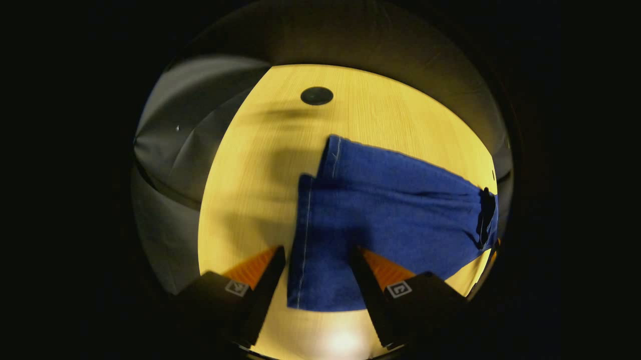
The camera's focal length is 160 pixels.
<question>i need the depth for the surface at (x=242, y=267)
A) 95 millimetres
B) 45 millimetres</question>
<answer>A)</answer>
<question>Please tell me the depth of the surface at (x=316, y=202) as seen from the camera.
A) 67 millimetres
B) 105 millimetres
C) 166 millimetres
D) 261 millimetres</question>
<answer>C)</answer>
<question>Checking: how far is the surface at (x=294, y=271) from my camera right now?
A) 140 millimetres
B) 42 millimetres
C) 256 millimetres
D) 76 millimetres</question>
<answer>A)</answer>
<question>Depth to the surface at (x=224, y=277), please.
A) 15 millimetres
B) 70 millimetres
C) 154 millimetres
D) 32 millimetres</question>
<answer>B)</answer>
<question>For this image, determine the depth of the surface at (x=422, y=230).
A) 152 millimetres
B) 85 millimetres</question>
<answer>A)</answer>
